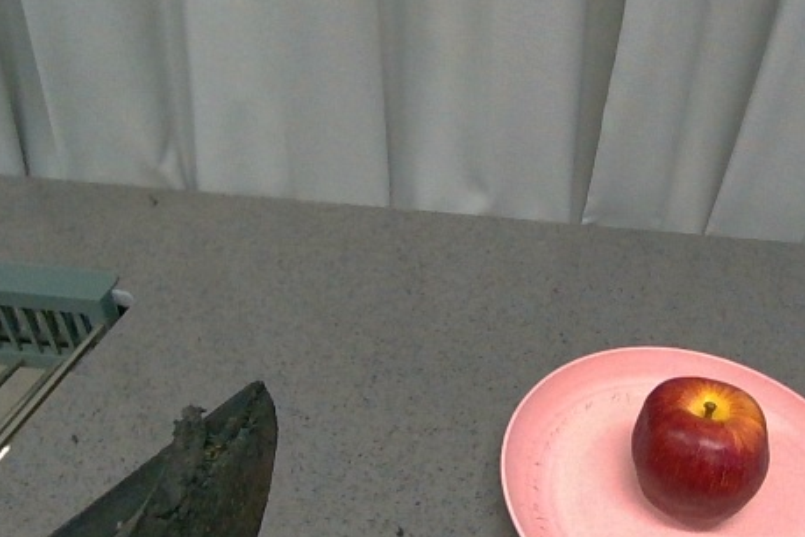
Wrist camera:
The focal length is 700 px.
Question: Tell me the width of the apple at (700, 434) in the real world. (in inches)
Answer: 2.9 in

